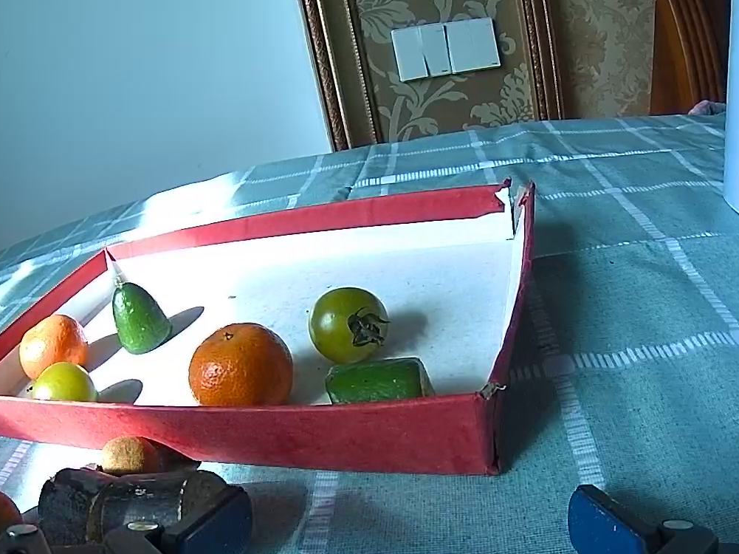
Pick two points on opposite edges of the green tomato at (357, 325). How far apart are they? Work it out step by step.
Physical span: about 3.4 cm
Endpoints: (308, 325), (387, 325)
Apparent span = 387 - 308 = 79 px
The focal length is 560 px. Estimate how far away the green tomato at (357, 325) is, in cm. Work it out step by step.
Depth = focal length * physical span / apparent span = 560 * 3.4 / 79 = 24.1 cm
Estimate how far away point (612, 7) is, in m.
0.860
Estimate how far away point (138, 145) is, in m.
0.818
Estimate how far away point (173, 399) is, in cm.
24.8
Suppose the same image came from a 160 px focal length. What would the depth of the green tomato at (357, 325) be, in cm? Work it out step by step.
Depth = focal length * physical span / apparent span = 160 * 3.4 / 79 = 6.9 cm
